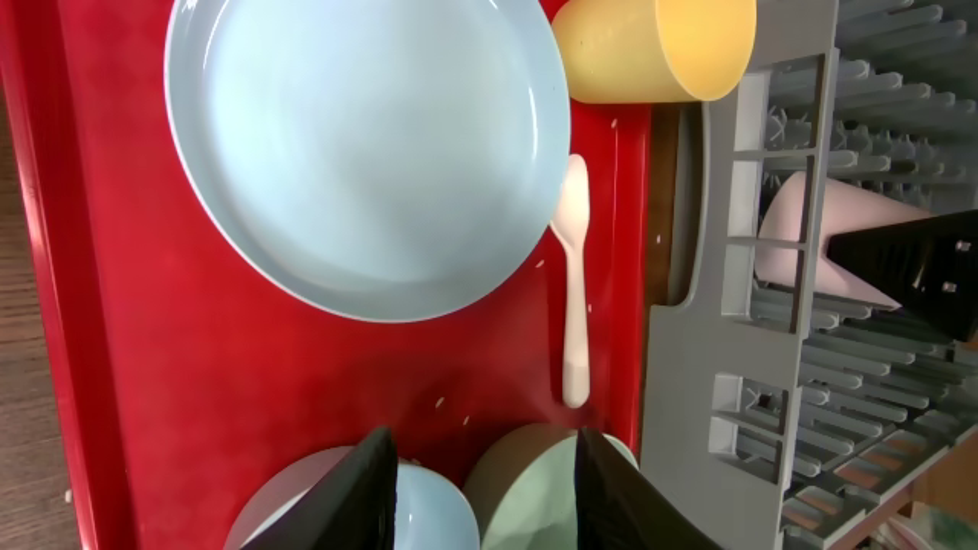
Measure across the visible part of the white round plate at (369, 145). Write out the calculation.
Physical size ≈ 17.7 cm
Edges: (181, 161), (566, 161)
Apparent size = 566 − 181 = 385 px
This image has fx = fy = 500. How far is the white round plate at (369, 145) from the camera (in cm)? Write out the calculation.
Depth = focal length × physical size / apparent size = 500 × 17.7 / 385 = 23.0 cm
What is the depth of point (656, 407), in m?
0.361
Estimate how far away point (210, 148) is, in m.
0.191
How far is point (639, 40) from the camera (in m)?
0.215
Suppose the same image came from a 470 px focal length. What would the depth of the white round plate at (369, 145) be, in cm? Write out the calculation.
Depth = focal length × physical size / apparent size = 470 × 17.7 / 385 = 21.6 cm
